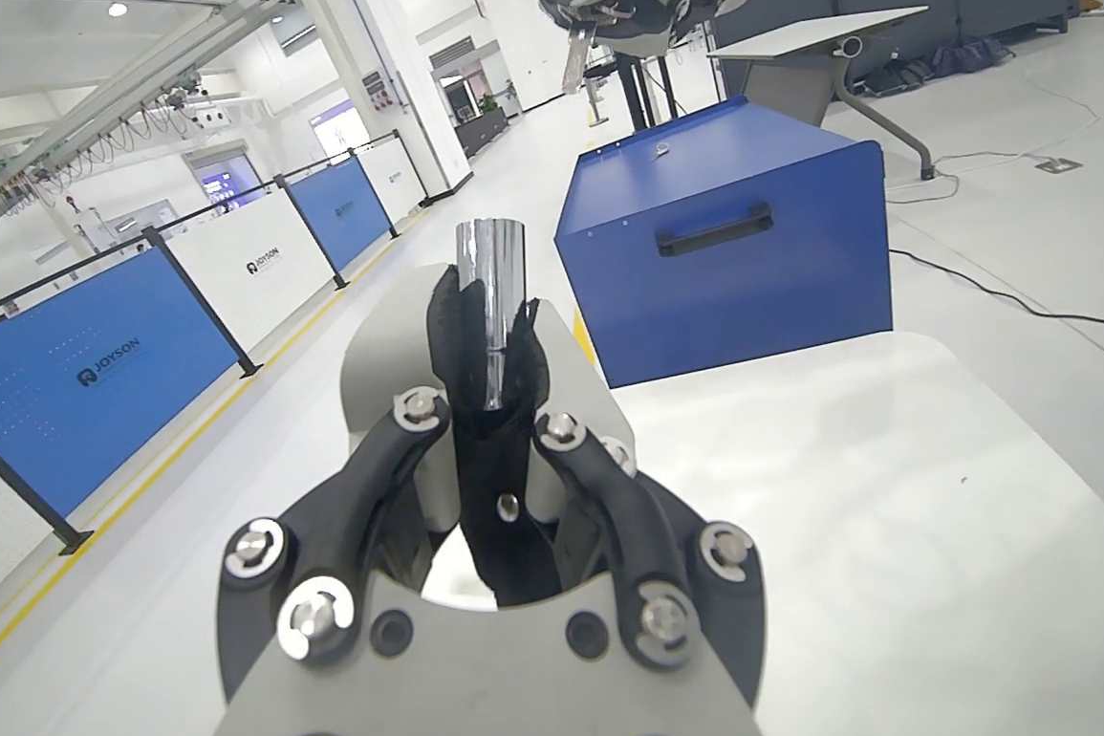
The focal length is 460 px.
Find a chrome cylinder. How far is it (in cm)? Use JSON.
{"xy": [489, 246], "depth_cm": 12.5}
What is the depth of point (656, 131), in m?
1.114
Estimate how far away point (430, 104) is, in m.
6.482
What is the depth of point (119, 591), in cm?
167.5
